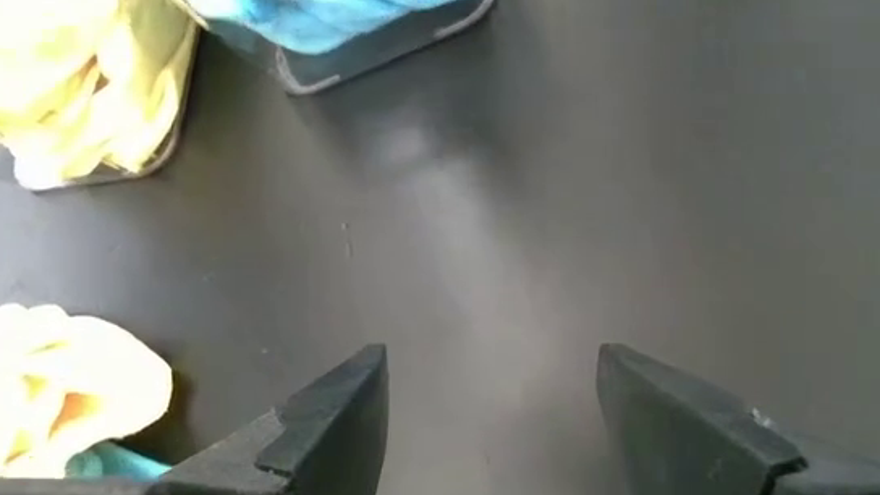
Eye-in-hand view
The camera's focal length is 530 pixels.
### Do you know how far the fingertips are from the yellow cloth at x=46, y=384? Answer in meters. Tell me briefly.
Looks like 0.276 metres.

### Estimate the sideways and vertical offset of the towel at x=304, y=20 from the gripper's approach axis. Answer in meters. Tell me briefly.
You'd move 0.087 metres to the left and 0.094 metres up.

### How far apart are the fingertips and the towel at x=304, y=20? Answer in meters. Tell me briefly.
Looks like 0.250 metres.

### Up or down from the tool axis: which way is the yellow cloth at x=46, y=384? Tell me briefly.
It's down in the gripper's frame.

